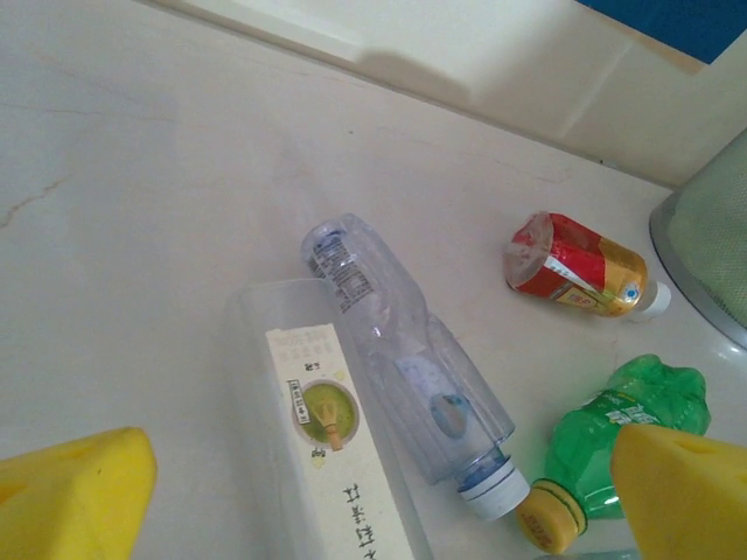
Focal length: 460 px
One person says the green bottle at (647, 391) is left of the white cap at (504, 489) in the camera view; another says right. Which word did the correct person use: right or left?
Right.
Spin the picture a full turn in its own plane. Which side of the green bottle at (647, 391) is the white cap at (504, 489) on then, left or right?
Left.
